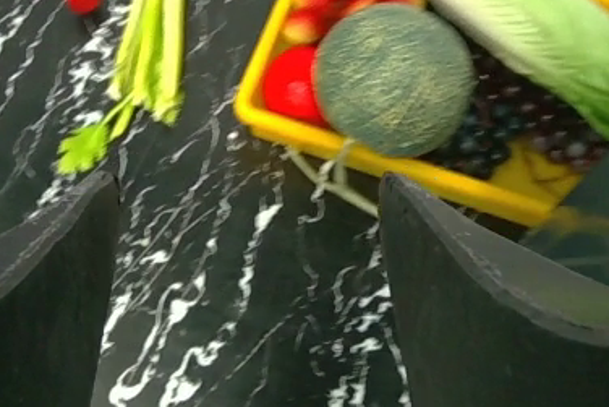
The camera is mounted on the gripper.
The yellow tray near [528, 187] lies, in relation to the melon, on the right side of it in the image.
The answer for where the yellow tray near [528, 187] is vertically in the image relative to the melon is down.
